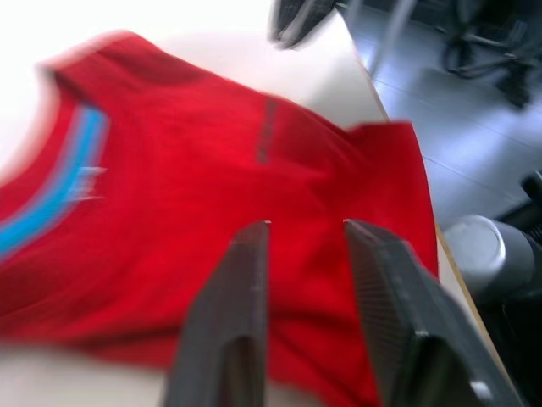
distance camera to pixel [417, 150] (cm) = 20
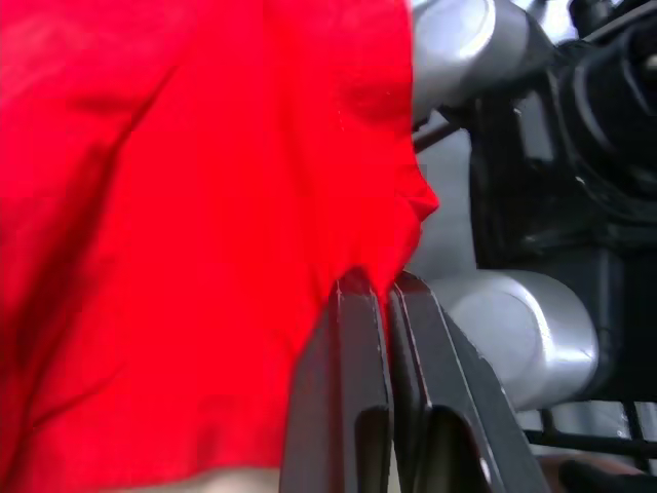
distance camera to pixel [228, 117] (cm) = 13
